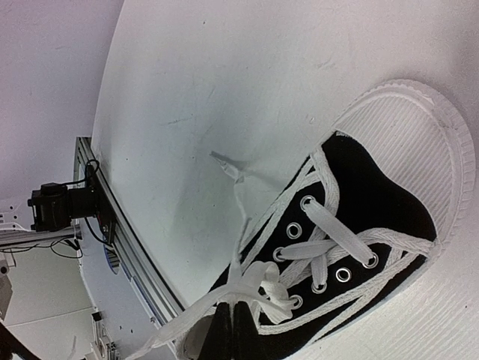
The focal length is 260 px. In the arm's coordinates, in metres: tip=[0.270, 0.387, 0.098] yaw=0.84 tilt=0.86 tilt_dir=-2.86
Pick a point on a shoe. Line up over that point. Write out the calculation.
Shoe: pixel (373, 206)
Where the gripper would land: (290, 280)
Offset right in the picture ~ 0.033 m
Offset up in the picture ~ 0.038 m
Picture right, in the arm's axes = (cos(yaw), sin(yaw)) = (cos(0.84), sin(0.84)) = (0.667, 0.745)
Picture up, in the arm's axes = (-sin(yaw), cos(yaw)) = (-0.745, 0.667)
Move = offset right * picture right + offset up * picture up = 0.033 * (0.667, 0.745) + 0.038 * (-0.745, 0.667) = (-0.006, 0.050) m
Goal = tip + move = (0.270, 0.387) + (-0.006, 0.050) = (0.264, 0.437) m
Distance to move = sqrt((-0.006)**2 + 0.050**2) = 0.050 m
Lined up before the move (within 0.02 m)? 0.050 >= 0.02, so no
